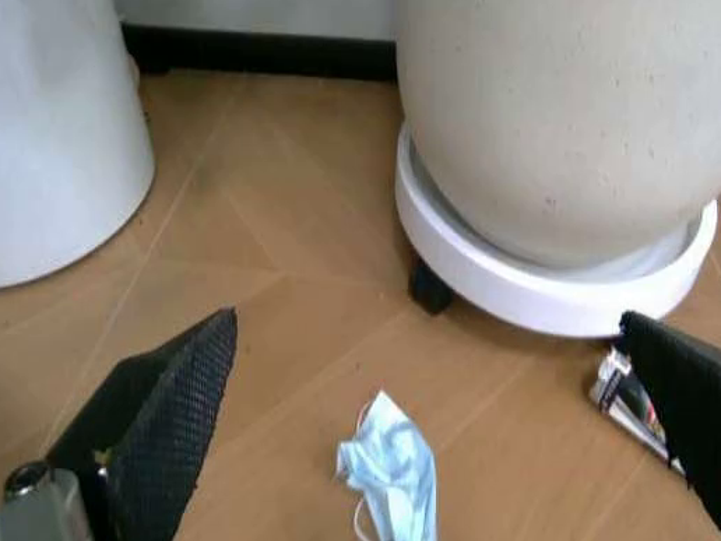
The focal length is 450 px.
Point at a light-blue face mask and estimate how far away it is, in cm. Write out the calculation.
Pixel: (387, 462)
Edge pixels: (348, 485), (435, 482)
Size in the image = √((435 − 348)² + (485 − 482)²) = 87 px
Real size ≈ 8.4 cm
Distance = focal length × real size / size in the image = 450 × 8.4 / 87 = 43.4 cm
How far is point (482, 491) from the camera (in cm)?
45.4
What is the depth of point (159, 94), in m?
0.884
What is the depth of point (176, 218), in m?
0.683
